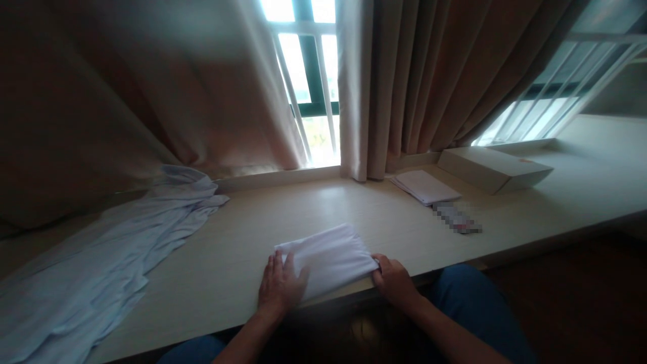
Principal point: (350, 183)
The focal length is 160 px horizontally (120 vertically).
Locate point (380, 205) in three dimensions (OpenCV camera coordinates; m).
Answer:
(0.123, 0.119, 0.653)

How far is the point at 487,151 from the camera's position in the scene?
83.3 centimetres

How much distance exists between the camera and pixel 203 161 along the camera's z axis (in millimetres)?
664

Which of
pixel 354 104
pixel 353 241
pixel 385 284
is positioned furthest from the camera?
pixel 354 104

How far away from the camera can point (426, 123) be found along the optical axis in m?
0.766

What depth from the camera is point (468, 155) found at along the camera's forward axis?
772 mm

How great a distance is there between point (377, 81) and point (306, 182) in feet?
1.915

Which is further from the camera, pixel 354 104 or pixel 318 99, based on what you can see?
pixel 318 99

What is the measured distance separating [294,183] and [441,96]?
32.59 inches

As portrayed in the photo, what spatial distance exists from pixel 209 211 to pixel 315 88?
765 millimetres

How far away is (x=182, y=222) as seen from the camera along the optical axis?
53.0cm

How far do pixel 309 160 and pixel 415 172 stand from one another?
53.6 cm

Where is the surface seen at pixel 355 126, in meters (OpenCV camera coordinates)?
(0.018, -0.282, 0.602)

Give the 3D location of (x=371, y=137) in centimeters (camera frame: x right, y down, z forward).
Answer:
(8.1, -23.5, 61.9)

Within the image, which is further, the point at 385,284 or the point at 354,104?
the point at 354,104

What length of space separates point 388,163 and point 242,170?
70.3 cm

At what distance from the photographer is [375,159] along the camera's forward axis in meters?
0.682

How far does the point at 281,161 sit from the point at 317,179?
0.635 feet

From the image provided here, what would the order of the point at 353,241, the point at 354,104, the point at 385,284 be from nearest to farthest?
the point at 385,284 → the point at 353,241 → the point at 354,104

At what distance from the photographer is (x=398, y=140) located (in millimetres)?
688

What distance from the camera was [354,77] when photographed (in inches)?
19.72

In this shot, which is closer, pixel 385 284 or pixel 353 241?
pixel 385 284

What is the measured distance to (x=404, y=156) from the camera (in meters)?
0.791
